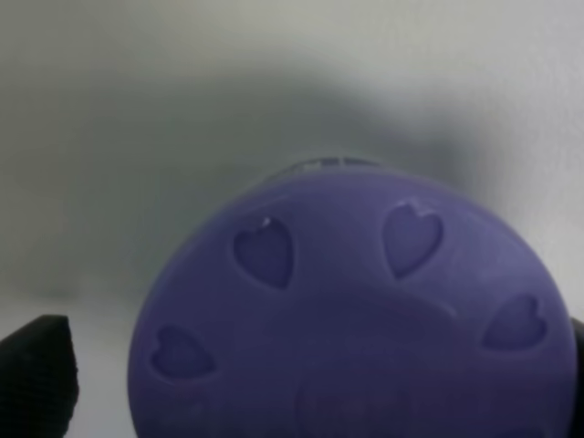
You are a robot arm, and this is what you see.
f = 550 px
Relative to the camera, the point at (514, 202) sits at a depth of 141 millimetres.
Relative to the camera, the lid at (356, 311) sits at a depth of 85 millimetres.
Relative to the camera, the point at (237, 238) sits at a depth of 83 millimetres.
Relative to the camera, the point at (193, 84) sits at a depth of 138 millimetres.
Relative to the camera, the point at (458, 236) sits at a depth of 84 millimetres.
